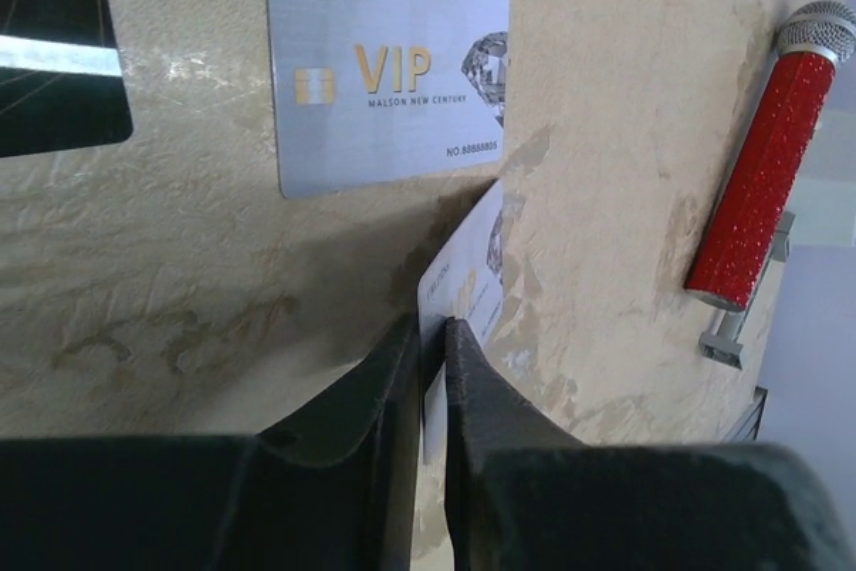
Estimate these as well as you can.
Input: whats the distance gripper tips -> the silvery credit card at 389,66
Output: 2.8 inches
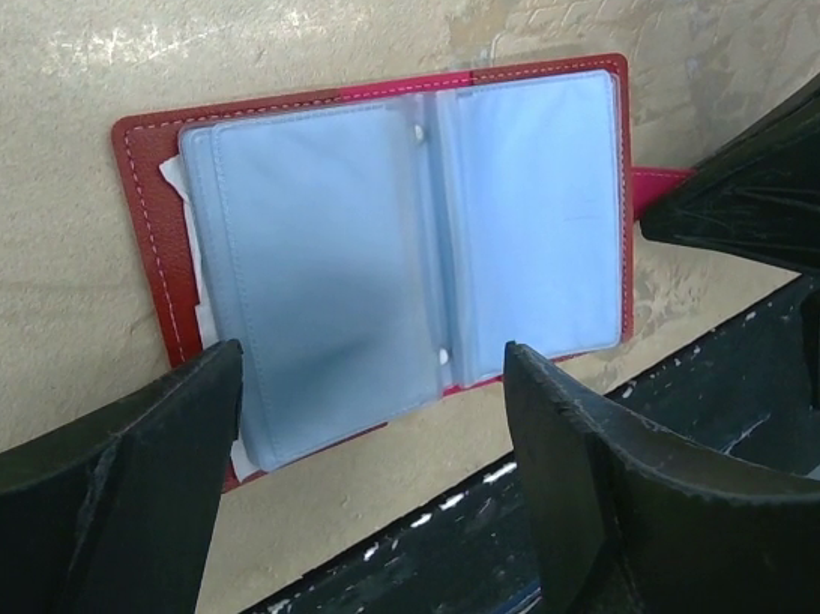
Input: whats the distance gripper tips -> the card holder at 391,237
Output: 1.4 inches
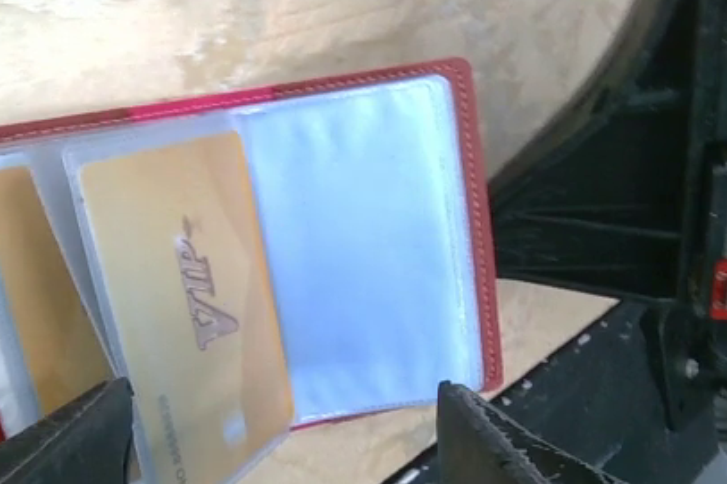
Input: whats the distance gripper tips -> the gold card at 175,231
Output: 1.8 inches
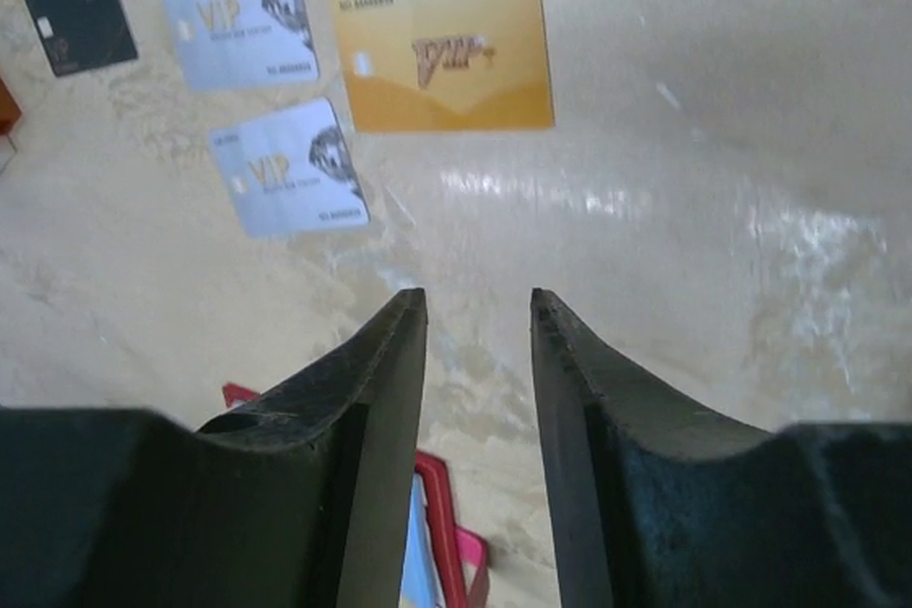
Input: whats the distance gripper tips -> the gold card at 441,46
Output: 4.1 inches
